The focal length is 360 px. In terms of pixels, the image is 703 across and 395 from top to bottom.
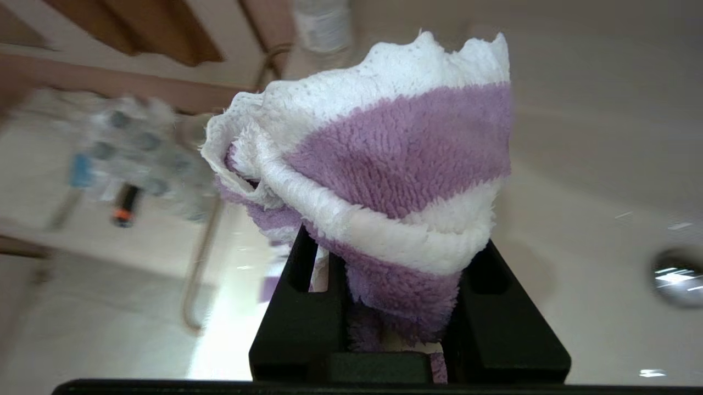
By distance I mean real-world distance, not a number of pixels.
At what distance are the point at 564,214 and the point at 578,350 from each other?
15.7 centimetres

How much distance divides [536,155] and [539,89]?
0.090m

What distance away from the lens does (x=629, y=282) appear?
16.18 inches

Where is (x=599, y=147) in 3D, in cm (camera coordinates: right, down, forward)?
(29.1, -6.6, 41.8)

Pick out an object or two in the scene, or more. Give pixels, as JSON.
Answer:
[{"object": "towel", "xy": [385, 164]}]

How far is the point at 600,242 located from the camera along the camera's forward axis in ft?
1.399

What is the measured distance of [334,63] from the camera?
1.584 feet

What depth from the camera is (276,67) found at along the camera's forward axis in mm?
513

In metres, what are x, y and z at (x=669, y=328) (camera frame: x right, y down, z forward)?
(0.351, 0.139, 0.394)

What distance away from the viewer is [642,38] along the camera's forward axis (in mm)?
386

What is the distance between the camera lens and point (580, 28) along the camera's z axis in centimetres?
40.0

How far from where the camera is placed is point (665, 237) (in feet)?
1.374

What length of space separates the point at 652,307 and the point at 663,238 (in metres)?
0.084

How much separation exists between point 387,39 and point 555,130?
0.246 m

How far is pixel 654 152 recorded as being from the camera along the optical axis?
0.406 m
